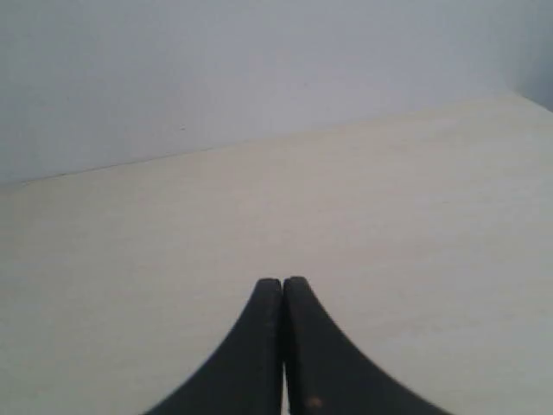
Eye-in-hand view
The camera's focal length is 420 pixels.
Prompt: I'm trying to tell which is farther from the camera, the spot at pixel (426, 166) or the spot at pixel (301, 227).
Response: That would be the spot at pixel (426, 166).

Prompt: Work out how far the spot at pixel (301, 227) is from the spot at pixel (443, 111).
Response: Around 37.2 cm, point to point.

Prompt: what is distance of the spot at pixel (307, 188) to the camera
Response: Looks like 55.6 cm.

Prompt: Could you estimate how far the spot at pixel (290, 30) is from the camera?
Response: About 63.9 cm.

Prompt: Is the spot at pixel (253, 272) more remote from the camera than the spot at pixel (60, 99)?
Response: no

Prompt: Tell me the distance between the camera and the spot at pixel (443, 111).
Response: 70.3 cm or so.

